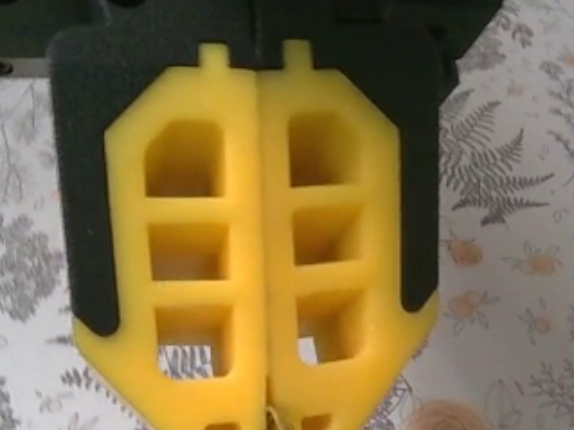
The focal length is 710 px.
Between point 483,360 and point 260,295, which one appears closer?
point 260,295

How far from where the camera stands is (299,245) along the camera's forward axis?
103 millimetres

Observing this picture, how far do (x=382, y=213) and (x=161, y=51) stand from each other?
3.6cm

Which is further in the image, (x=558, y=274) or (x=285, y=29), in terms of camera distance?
(x=558, y=274)

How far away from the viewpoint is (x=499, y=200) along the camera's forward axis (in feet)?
1.387

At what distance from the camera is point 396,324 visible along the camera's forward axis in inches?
3.90

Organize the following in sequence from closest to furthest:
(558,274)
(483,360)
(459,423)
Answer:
1. (459,423)
2. (483,360)
3. (558,274)

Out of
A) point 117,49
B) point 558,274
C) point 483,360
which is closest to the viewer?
point 117,49

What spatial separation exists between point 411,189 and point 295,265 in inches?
0.82

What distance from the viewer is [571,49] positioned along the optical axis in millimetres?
541

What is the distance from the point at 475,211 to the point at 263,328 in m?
0.341

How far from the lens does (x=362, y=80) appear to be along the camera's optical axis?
98 mm

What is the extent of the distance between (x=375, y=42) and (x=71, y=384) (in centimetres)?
26.9

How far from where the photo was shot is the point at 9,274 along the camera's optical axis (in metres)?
0.362

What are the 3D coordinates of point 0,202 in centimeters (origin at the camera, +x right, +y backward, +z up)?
(-15.8, -39.5, 0.6)

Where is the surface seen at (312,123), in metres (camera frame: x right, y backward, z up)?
(0.004, -0.098, 0.012)

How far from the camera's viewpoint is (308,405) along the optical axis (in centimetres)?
9.6

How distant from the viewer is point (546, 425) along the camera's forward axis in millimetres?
321

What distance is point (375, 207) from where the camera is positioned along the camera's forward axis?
0.322 ft

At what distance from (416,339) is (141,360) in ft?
0.128

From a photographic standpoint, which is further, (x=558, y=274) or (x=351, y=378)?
(x=558, y=274)

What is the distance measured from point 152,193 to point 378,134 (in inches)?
1.27

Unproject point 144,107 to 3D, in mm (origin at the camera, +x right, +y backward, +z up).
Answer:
(-18, -91, 13)
